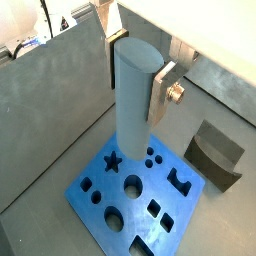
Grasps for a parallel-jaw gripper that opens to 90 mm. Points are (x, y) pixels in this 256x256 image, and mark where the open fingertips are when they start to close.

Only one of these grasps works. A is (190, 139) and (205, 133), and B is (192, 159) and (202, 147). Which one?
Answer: B

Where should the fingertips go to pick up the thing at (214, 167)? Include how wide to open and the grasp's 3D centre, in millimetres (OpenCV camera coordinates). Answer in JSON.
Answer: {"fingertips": [[208, 179], [219, 163]], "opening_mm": 52, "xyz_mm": [225, 80, 390]}

